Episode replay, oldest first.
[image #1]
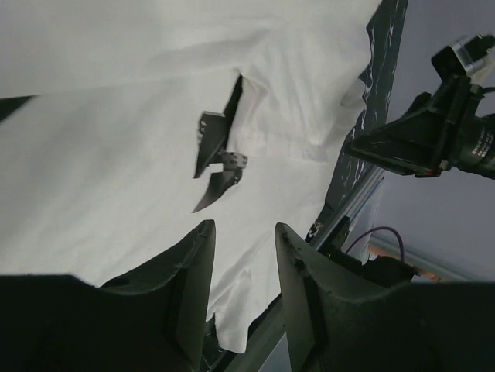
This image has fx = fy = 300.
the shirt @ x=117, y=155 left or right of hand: left
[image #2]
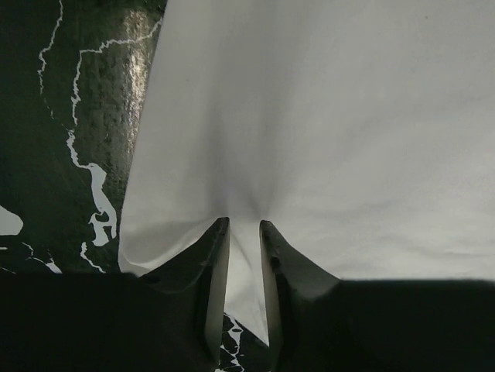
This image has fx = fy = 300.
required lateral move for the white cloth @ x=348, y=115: right
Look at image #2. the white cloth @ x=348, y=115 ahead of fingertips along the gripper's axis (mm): 26
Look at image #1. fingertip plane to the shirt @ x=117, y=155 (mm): 43
